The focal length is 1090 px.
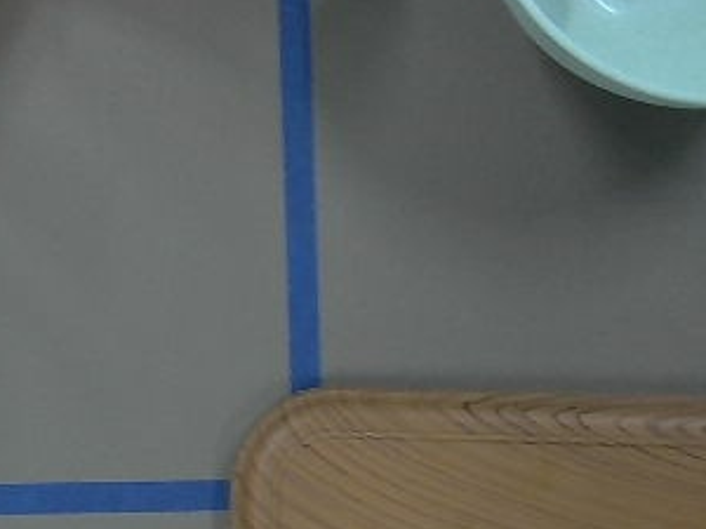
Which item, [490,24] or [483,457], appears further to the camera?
[490,24]

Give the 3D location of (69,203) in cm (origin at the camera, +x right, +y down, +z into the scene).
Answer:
(-9.1, -2.0, 34.9)

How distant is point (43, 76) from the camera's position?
0.353 m

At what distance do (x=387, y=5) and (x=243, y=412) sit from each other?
13.9cm

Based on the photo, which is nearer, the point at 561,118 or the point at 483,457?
the point at 483,457

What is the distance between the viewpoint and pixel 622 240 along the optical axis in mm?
364

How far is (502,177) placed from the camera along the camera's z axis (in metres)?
0.362

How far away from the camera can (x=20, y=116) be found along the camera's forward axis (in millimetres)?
351

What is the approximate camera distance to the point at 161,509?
0.343 metres

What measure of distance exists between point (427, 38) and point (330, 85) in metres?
0.034

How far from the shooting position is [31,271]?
34.6 cm

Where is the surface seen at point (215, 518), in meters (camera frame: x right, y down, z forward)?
(-0.044, 0.081, 0.344)

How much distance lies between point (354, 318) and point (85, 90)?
0.374ft

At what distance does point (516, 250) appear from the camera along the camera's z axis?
360 mm

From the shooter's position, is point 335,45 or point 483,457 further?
point 335,45

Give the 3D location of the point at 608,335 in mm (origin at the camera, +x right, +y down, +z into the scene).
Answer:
(81, 23, 360)

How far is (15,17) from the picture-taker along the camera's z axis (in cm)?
35.4

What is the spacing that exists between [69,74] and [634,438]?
0.212 metres

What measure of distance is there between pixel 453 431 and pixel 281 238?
8.2cm

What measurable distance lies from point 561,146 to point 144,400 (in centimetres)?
15.7

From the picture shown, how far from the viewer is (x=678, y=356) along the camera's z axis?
36.2cm
